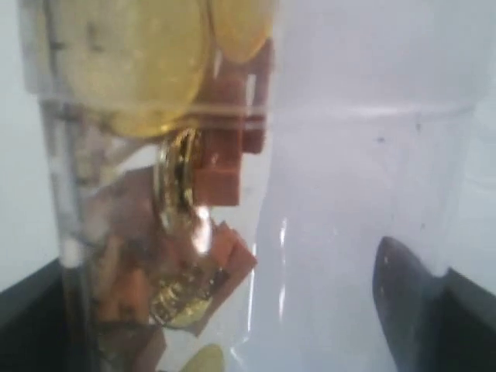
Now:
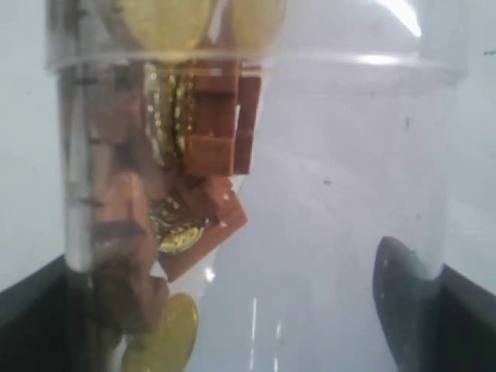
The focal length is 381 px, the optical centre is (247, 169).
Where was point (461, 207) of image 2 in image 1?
out of view
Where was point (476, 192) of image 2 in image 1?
out of view
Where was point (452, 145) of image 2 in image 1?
out of view
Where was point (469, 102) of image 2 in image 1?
out of view
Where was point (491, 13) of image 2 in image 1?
out of view
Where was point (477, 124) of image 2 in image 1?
out of view
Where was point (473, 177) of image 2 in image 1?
out of view
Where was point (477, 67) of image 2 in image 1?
out of view
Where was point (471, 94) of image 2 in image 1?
out of view
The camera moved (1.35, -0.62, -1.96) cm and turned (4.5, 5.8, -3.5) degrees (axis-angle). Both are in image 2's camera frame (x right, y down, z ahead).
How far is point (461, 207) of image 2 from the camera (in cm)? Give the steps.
Match in image 1: out of view, so can't triangulate
Estimated depth ≈ 43.2 cm
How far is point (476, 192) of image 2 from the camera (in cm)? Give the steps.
Match in image 1: out of view, so can't triangulate
Estimated depth ≈ 42.9 cm
